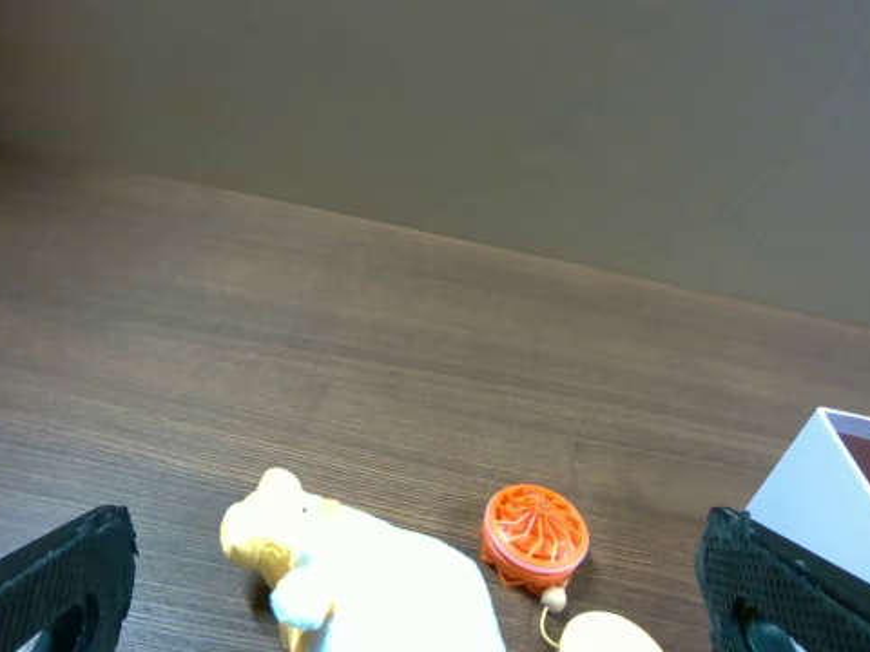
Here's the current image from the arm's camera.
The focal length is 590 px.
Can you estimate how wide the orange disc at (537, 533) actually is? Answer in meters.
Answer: 0.051 m
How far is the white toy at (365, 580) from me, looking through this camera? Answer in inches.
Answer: 7.9 in
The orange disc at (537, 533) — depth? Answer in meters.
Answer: 0.286 m
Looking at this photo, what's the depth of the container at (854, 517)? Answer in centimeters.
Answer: 25.2 cm
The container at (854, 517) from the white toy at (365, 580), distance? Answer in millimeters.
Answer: 213 mm
